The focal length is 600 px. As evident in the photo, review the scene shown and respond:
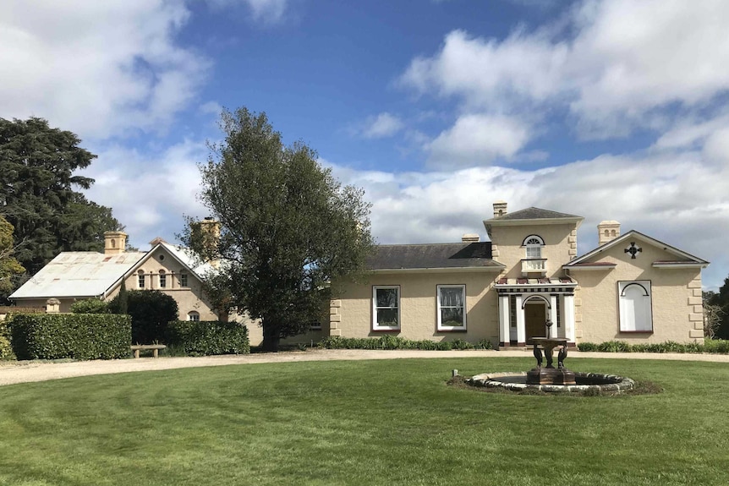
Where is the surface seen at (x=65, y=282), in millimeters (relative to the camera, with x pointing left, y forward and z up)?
(17556, 34969, -2334)

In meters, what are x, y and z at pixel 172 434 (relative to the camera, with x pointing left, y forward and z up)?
(2.61, 8.10, -2.61)

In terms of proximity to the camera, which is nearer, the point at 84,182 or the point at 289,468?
the point at 289,468

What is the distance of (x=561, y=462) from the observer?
20.8 feet

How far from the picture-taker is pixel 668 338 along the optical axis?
24.6m

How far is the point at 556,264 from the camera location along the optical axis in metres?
26.3

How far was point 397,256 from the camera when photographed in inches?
1099

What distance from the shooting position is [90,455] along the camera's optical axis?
23.6 ft

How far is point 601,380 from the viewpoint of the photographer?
12.1 metres

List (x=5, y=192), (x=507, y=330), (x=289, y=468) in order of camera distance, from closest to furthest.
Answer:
(x=289, y=468)
(x=507, y=330)
(x=5, y=192)

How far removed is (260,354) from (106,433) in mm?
14054

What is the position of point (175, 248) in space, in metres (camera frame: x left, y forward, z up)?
(10.68, 33.66, -0.29)

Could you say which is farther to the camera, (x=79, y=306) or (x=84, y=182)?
(x=84, y=182)

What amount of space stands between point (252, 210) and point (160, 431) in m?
14.6

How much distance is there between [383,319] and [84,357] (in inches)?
484

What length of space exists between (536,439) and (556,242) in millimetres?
20223

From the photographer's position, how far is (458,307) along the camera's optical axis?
2644cm

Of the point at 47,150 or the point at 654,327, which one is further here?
the point at 47,150

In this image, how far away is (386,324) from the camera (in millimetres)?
27016

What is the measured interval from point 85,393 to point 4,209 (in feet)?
125

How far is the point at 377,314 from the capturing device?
2705cm

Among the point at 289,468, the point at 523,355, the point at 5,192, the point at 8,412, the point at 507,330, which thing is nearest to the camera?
the point at 289,468

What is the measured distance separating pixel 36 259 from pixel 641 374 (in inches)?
1783
